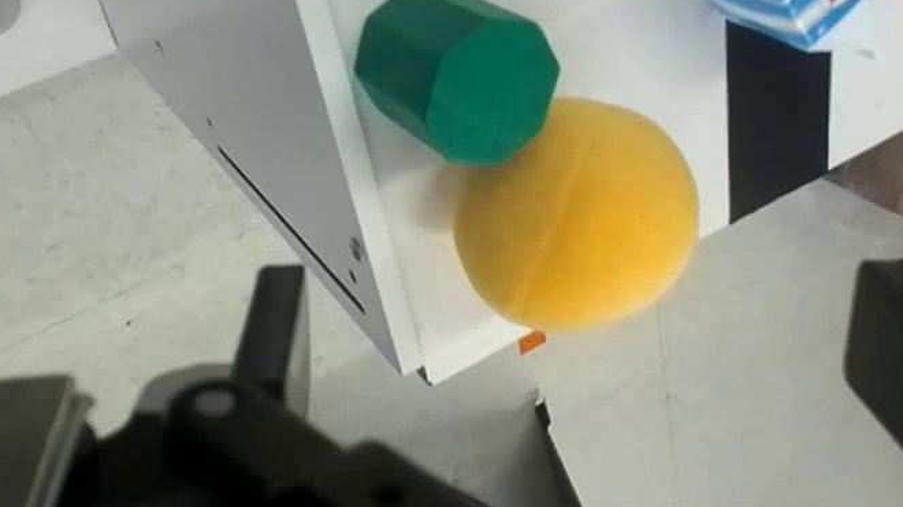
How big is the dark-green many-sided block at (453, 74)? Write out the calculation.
Physical span: about 5.2 cm
Opposite edges: (363, 35), (545, 114)
Apparent span = sqrt((545 - 363)^2 + (114 - 35)^2) = 198 px
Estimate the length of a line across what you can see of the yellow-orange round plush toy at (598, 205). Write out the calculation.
Physical span: about 6.7 cm
Opposite edges: (489, 304), (670, 141)
Apparent span = sqrt((670 - 489)^2 + (304 - 141)^2) = 244 px
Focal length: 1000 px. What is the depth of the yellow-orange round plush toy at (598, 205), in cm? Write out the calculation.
Distance from the camera = focal length * physical span / apparent span = 1000 * 6.7 / 244 = 27.5 cm
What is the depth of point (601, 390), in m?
1.75
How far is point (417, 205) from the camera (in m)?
0.30
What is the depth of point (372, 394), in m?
1.49
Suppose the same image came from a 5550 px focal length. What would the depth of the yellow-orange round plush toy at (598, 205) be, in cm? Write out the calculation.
Distance from the camera = focal length * physical span / apparent span = 5550 * 6.7 / 244 = 152.4 cm
